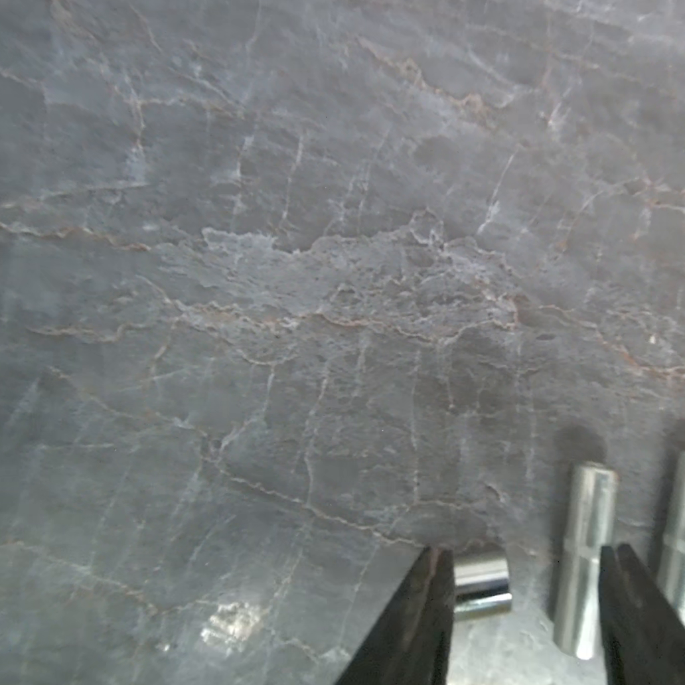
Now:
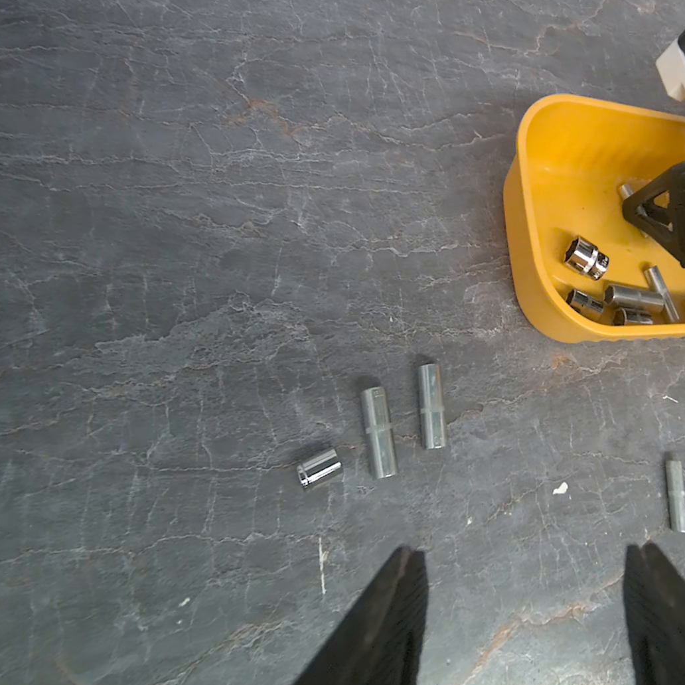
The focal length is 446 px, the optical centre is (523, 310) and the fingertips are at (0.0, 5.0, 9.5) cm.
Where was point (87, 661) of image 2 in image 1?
out of view
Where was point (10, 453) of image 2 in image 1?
[41, 368]
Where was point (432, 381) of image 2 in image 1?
out of view
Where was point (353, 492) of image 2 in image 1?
[512, 637]
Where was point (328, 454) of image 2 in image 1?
[494, 569]
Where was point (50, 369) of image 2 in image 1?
[130, 249]
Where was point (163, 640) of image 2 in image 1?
out of view
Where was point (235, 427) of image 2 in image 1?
[362, 445]
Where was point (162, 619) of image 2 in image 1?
out of view
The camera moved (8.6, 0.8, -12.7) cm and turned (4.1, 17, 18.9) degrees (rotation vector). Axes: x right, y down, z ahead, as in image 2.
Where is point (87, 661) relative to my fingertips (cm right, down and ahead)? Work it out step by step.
Match in image 1: out of view, so can't triangulate
Depth ≈ 19.4 cm
Right of the camera ≈ -19.1 cm
Down from the camera ≈ 14.3 cm
From the fingertips = (right, down, depth) - fingertips = (-19.1, 14.3, 19.4) - (0.0, 5.0, 9.5) = (-19.1, 9.3, 9.9) cm
Between the fingers? no
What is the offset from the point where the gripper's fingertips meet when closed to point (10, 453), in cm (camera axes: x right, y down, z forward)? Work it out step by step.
Match in image 1: (41, 368)
Lens distortion: small
With the camera's turn undone = (41, 368) rotated by (-4.1, -17, -18.9) degrees = (-334, 717)
Parallax in x = -334 - 10 = -344 px
Pixels from centre = -334 - 523 = -857 px
Depth = (focal length * move right - pixels from centre * move ahead) / parallax = (446 * 8.6 - (-857) * (-12.7)) / (-344) = (3835.6 - 10883.9) / (-344) = -7048.3 / (-344) = 20.5 cm
Right of the camera ≈ -23.7 cm
Down from the camera ≈ 6.1 cm
From the fingertips = (right, down, depth) - fingertips = (-23.7, 6.1, 20.5) - (0.0, 5.0, 9.5) = (-23.7, 1.1, 11.0) cm
Between the fingers? no
